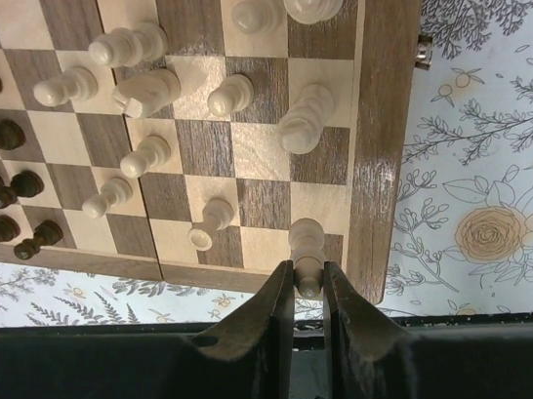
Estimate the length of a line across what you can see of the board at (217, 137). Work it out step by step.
Physical size ~ 20.6 cm
Edges: (26, 131), (401, 144)
Size in the image = sqrt((401 - 26)**2 + (144 - 131)**2) = 375 px
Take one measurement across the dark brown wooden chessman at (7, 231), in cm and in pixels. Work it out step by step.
Physical size ~ 1.6 cm
Edges: (7, 217), (7, 241)
Size in the image = 241 - 217 = 24 px
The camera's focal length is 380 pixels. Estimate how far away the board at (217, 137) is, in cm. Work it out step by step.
Distance from the camera = focal length * physical size / size in the image = 380 * 20.6 / 375 = 20.9 cm
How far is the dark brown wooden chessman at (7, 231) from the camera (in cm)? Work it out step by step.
Distance from the camera = focal length * physical size / size in the image = 380 * 1.6 / 24 = 25.3 cm
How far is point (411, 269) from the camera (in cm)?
25.1
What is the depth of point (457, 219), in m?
0.227
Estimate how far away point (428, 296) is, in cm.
25.9
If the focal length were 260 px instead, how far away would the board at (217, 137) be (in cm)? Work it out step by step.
Distance from the camera = focal length * physical size / size in the image = 260 * 20.6 / 375 = 14.3 cm
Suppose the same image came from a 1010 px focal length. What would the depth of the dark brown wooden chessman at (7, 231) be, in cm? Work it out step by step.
Distance from the camera = focal length * physical size / size in the image = 1010 * 1.6 / 24 = 67.3 cm
